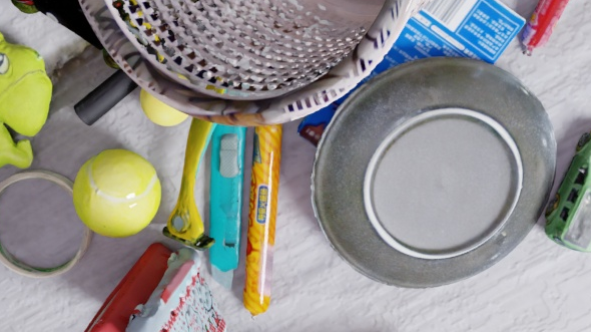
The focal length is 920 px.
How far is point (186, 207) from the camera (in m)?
0.666
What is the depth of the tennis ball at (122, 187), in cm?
68.0
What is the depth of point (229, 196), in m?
0.689
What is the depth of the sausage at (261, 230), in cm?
69.3
